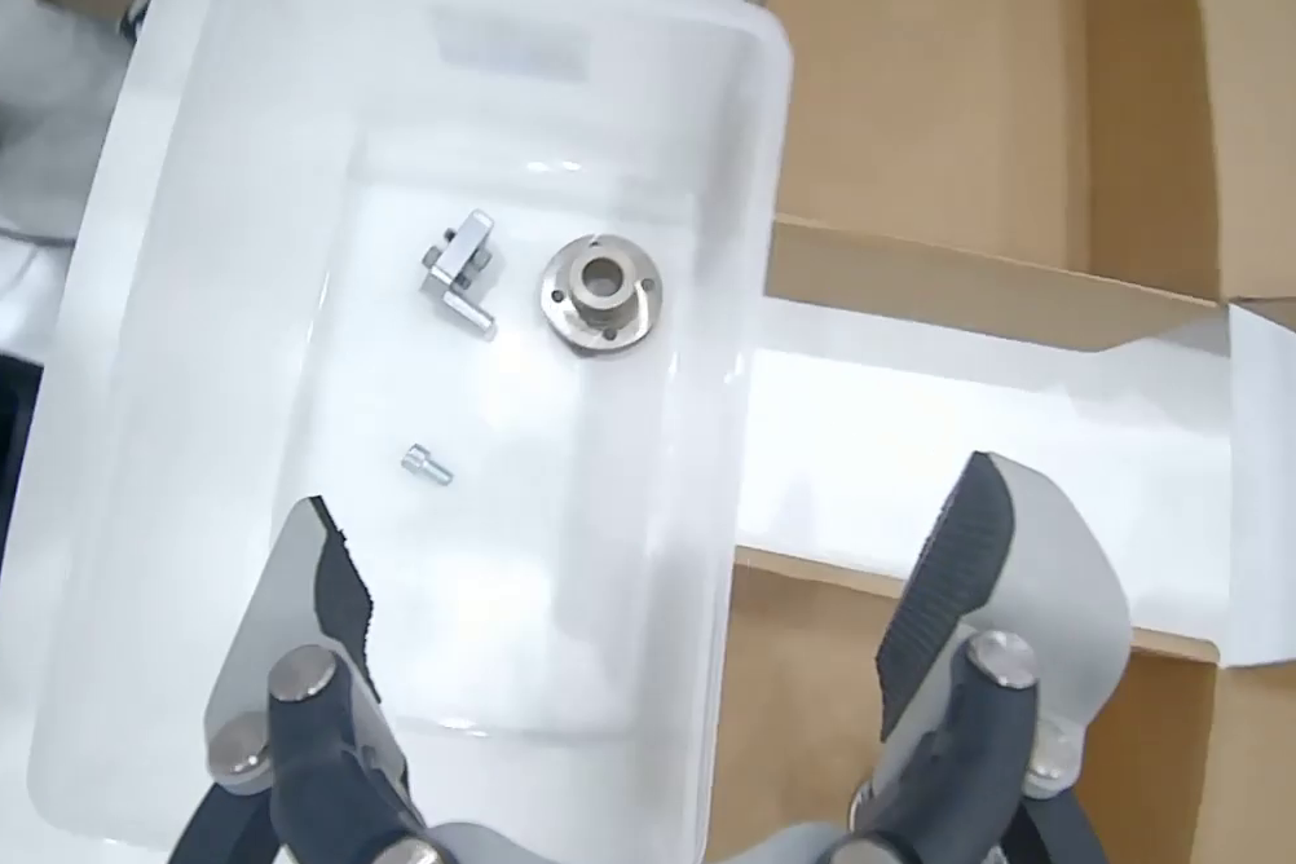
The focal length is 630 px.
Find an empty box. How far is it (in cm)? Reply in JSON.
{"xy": [918, 13], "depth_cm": 33.8}
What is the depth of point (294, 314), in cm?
27.5
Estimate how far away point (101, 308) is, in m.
0.263
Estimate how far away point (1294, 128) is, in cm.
30.1
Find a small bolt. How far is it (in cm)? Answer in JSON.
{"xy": [427, 464], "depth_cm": 27.0}
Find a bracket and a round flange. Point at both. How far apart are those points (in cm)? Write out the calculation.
Bracket: pixel (461, 268), depth ~ 28.5 cm
Round flange: pixel (600, 296), depth ~ 28.9 cm
Difference across the image ~ 6.5 cm
Depth difference = 28.9 - 28.5 = 0.4 cm
Distance = sqrt(difference across the image**2 + depth difference**2) = sqrt(6.5**2 + 0.4**2) = 6.5 cm
